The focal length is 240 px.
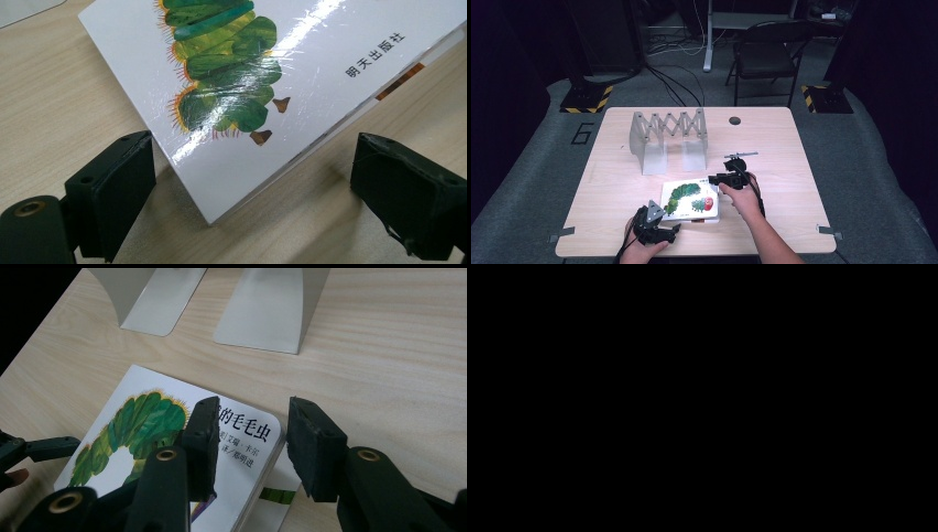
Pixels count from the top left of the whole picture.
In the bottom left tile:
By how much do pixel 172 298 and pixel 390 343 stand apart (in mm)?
222

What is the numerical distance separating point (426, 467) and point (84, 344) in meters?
0.366

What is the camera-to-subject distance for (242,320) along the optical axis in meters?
0.218

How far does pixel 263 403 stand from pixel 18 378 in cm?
38.2

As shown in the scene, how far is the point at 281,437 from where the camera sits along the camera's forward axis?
0.441 ft

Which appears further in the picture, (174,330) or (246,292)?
(174,330)

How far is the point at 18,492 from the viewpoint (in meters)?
0.252

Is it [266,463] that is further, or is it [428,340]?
[428,340]

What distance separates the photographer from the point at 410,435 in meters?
0.135

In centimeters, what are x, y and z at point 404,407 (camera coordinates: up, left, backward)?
(-0.4, -10.2, -14.2)

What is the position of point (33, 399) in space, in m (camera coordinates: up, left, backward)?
(0.001, 0.261, -0.311)

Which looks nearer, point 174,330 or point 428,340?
point 428,340

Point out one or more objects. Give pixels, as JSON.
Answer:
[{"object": "cover", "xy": [166, 428]}]

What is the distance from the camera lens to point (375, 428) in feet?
0.469

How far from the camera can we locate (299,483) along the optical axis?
0.486 ft

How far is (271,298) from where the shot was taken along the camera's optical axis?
0.703 ft

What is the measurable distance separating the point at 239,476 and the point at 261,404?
0.203 feet

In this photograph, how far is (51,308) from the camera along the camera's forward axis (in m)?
0.432
